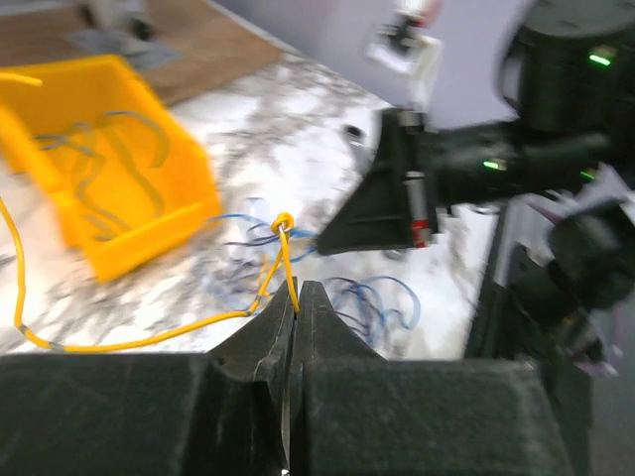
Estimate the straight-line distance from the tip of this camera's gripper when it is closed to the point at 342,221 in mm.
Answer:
157

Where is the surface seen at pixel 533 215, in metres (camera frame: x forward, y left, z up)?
(0.594, -0.328, 0.042)

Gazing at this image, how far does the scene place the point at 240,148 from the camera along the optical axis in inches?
18.74

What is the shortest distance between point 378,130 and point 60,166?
300 mm

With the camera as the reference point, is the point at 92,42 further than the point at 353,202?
Yes

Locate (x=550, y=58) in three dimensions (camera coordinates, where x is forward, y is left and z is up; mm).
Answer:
(198, -118, 95)

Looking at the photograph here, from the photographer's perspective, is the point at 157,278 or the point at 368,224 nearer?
the point at 368,224

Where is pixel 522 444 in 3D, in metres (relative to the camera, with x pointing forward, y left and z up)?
(0.029, -0.015, -0.015)

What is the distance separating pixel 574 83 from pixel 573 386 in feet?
1.118

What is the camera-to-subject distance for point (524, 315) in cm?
43.9

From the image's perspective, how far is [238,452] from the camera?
0.053 metres

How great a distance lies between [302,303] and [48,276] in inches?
11.24

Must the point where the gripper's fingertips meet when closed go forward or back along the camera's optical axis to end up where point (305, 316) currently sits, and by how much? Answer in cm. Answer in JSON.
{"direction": "back", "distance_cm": 4.4}

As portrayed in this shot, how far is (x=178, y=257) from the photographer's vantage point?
35.6cm

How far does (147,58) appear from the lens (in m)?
0.501

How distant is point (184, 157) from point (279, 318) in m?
0.281

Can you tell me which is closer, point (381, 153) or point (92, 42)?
point (381, 153)

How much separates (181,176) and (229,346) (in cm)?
30.9

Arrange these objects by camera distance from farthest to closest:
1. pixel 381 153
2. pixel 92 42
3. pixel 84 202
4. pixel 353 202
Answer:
pixel 92 42, pixel 84 202, pixel 353 202, pixel 381 153

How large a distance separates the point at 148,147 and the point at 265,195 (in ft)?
0.425

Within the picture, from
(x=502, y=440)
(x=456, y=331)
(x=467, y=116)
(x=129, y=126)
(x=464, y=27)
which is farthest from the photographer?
(x=467, y=116)

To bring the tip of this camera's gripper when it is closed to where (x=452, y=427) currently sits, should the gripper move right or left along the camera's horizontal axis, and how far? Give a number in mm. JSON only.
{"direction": "right", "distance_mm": 17}

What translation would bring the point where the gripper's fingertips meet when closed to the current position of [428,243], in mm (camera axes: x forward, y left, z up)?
(121, -81, 18)

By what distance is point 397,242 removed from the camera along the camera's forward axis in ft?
0.951

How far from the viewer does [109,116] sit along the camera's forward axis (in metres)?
0.389

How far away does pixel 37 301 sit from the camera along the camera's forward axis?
11.57 inches

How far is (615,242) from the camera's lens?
13.44 inches
